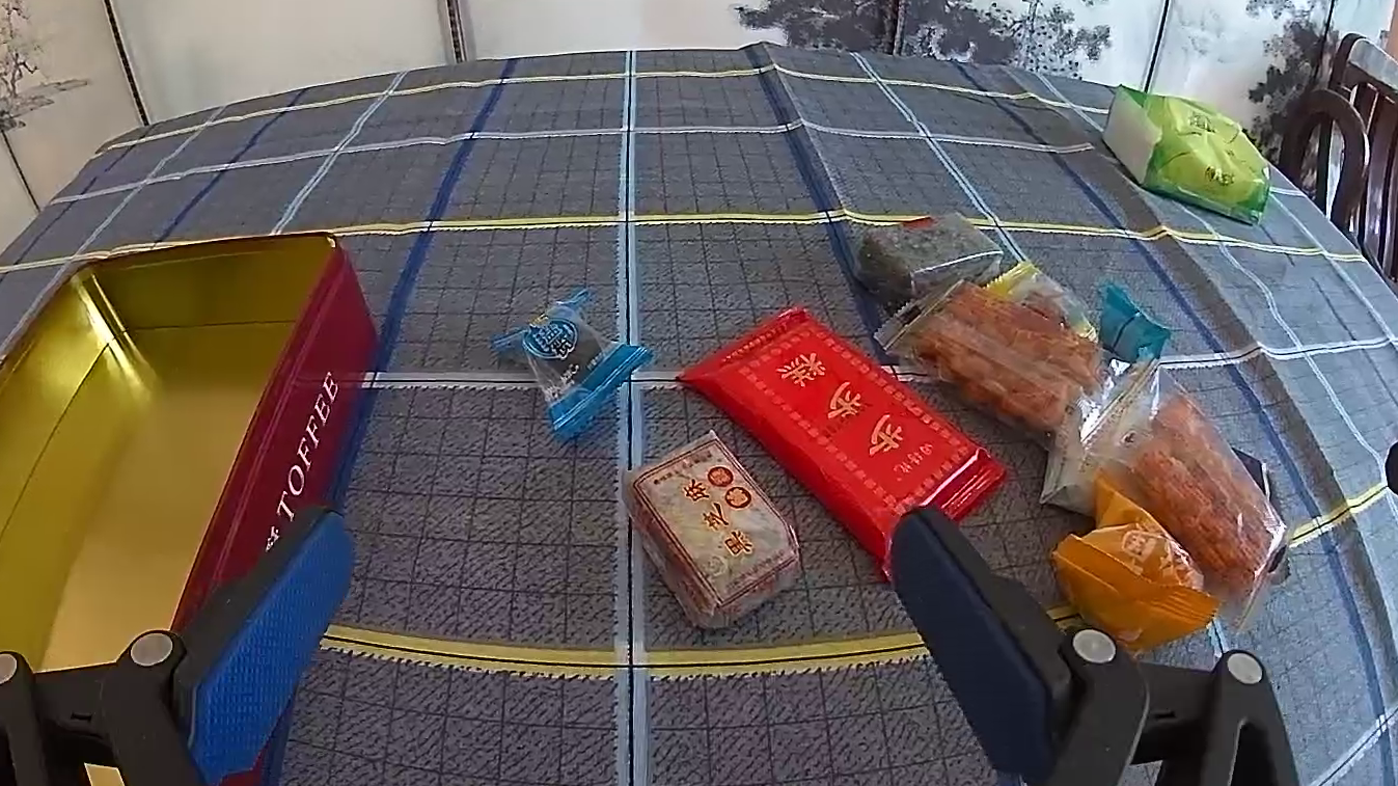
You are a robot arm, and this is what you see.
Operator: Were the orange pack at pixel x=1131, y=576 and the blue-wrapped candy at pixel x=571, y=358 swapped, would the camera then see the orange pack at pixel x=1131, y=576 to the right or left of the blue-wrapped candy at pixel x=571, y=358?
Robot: left
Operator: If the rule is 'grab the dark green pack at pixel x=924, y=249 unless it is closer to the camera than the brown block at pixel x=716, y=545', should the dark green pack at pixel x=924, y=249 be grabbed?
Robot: yes
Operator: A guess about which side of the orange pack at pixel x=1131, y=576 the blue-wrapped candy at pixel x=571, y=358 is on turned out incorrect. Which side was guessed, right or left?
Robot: right
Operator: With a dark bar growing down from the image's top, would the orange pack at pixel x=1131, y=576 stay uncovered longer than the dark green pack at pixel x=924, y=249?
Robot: yes
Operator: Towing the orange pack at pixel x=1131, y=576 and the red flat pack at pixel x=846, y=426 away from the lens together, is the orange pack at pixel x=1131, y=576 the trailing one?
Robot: yes
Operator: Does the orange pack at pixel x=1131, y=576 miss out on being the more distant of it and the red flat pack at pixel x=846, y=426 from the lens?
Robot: yes
